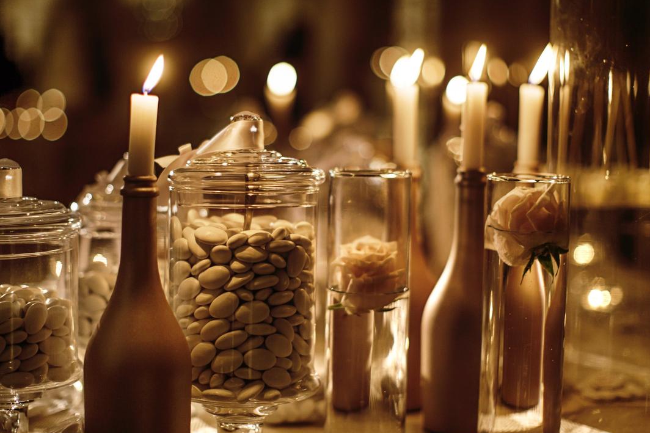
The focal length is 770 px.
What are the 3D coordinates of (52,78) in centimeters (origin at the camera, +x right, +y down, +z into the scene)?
(-105, -53, 299)

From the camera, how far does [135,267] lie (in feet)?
2.15

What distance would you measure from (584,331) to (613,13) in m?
0.34

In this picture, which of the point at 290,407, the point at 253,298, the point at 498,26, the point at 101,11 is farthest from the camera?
the point at 101,11

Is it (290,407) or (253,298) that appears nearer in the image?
(253,298)

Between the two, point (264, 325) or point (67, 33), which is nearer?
point (264, 325)

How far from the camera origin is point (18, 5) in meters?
2.45

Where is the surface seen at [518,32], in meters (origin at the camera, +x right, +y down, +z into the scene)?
(0.61, -0.58, 2.45)

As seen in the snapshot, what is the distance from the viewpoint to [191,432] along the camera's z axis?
856 mm

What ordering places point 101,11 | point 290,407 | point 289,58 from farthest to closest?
point 289,58
point 101,11
point 290,407

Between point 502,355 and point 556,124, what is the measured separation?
11.2 inches

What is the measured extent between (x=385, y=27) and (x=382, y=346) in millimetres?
2539

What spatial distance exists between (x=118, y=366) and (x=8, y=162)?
0.27 m

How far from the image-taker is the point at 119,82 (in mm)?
2983

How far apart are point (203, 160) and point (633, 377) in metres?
0.51

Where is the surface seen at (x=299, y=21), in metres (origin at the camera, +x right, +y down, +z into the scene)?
(-0.11, -0.88, 3.48)

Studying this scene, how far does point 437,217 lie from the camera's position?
1.59 meters

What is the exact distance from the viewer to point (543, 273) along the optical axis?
0.71 meters

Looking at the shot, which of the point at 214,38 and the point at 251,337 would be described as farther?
the point at 214,38

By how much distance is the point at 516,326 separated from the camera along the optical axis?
0.72 meters

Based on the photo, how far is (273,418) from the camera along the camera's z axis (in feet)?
2.91

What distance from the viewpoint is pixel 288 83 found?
2.10 meters

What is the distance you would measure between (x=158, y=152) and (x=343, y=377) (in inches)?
86.0
